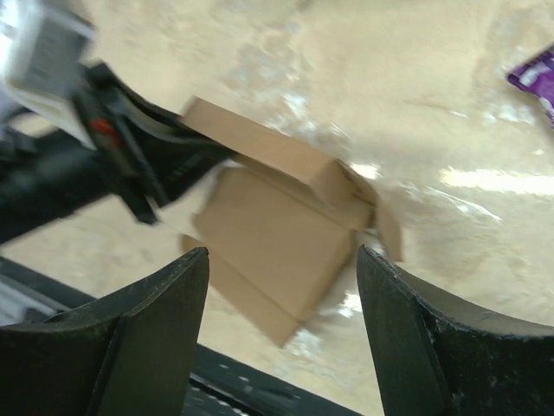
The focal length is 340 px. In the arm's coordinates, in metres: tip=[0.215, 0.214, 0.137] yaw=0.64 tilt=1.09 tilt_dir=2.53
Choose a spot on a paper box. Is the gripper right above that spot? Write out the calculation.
Paper box: at (273, 234)
Spot straight below the gripper: (367, 255)
Offset right in the image ≈ -0.074 m
Offset up in the image ≈ 0.018 m
Image right, in the arm's axes = (cos(yaw), sin(yaw)) = (cos(0.64), sin(0.64)) = (0.802, 0.597)
Image up, in the arm's axes = (-sin(yaw), cos(yaw)) = (-0.597, 0.802)
Move = offset right × image right + offset up × image up = -0.074 × (0.802, 0.597) + 0.018 × (-0.597, 0.802) = (-0.070, -0.030) m
Goal = tip + move = (0.215, 0.214) + (-0.070, -0.030) = (0.145, 0.184) m
Length of the move = √((-0.070)² + (-0.030)²) = 0.076 m
Lined up (within 0.02 m)? 0.076 ≥ 0.02, so no
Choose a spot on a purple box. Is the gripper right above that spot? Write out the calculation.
Purple box: at (535, 80)
Spot straight below the gripper: (367, 255)
Offset right in the image ≈ 0.109 m
Offset up in the image ≈ 0.101 m
Image right, in the arm's axes = (cos(yaw), sin(yaw)) = (cos(0.64), sin(0.64)) = (0.802, 0.597)
Image up, in the arm's axes = (-sin(yaw), cos(yaw)) = (-0.597, 0.802)
Move = offset right × image right + offset up × image up = 0.109 × (0.802, 0.597) + 0.101 × (-0.597, 0.802) = (0.027, 0.146) m
Goal = tip + move = (0.215, 0.214) + (0.027, 0.146) = (0.242, 0.360) m
Length of the move = √(0.027² + 0.146²) = 0.148 m
Lined up (within 0.02 m)? 0.148 ≥ 0.02, so no
